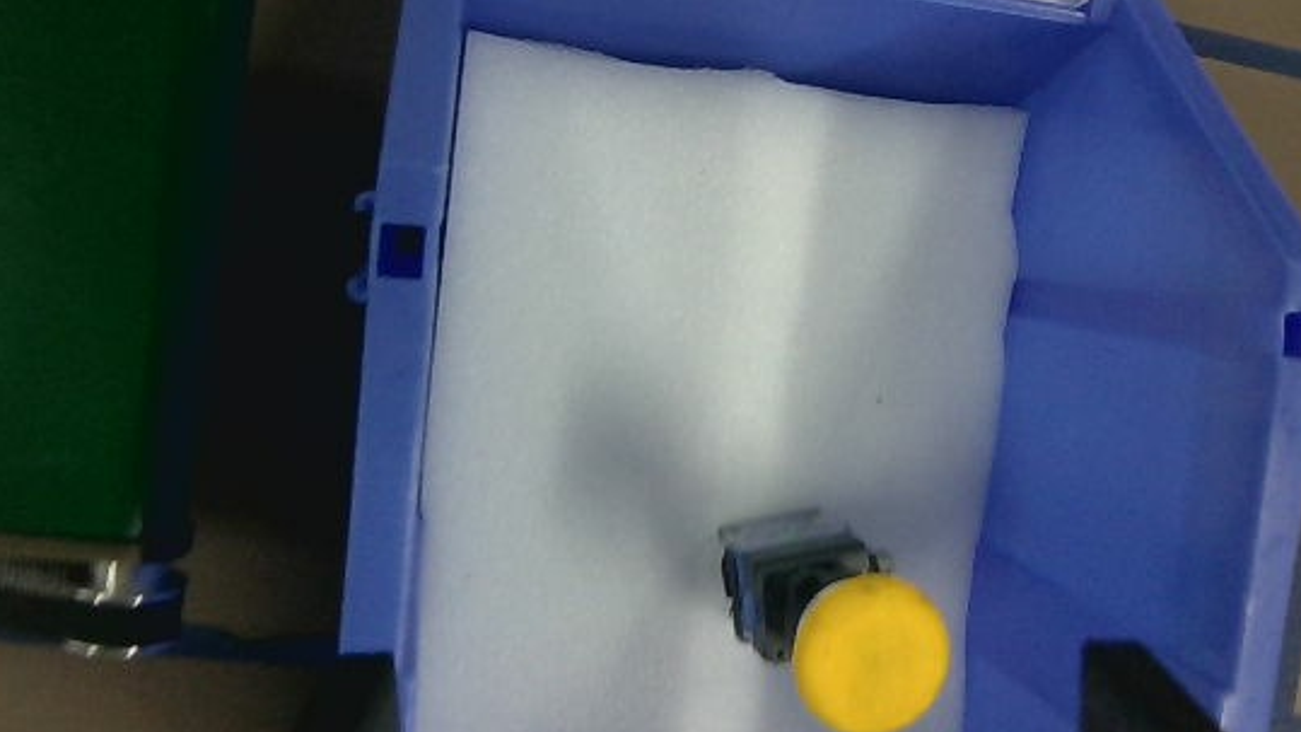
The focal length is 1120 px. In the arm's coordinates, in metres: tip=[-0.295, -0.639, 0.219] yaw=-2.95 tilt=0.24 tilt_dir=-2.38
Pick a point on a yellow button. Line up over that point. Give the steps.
Yellow button: at (872, 641)
Spot straight below the gripper: (577, 478)
Gap right in the image ≈ 0.060 m
Gap up in the image ≈ -0.029 m
Image right, in the arm's axes = (cos(yaw), sin(yaw)) = (cos(-2.95), sin(-2.95)) = (-0.982, -0.190)
Image up, in the arm's axes = (-sin(yaw), cos(yaw)) = (0.190, -0.982)
Move = gap right × image right + gap up × image up = 0.060 × (-0.982, -0.190) + (-0.029) × (0.190, -0.982) = (-0.064, 0.017) m
Goal = tip + move = (-0.295, -0.639) + (-0.064, 0.017) = (-0.359, -0.622) m
Distance to move = √((-0.064)² + 0.017²) = 0.066 m
Already lined up (within 0.02 m)? 0.066 ≥ 0.02, so no
